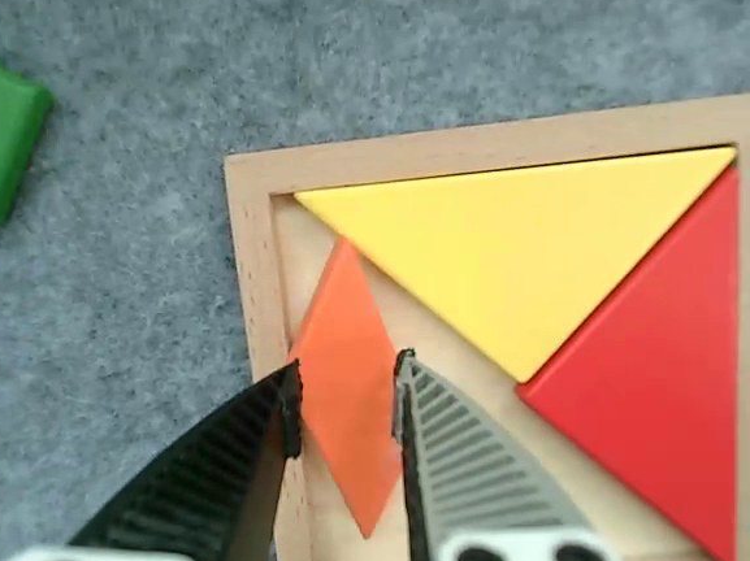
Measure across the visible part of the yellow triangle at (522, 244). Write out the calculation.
Actual size ≈ 4.6 cm
Opposite edges: (515, 169), (536, 369)
Size in pixels = √((536 − 515)² + (369 − 169)²) = 201 px
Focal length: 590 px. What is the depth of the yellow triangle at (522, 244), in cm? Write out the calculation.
Distance from the camera = focal length × actual size ÷ size in pixels = 590 × 4.6 ÷ 201 = 13.5 cm
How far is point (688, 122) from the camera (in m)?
0.126
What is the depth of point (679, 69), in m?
0.132
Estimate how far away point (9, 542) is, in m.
0.161
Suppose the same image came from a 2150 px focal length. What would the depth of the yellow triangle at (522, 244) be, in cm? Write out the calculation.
Distance from the camera = focal length × actual size ÷ size in pixels = 2150 × 4.6 ÷ 201 = 49.2 cm
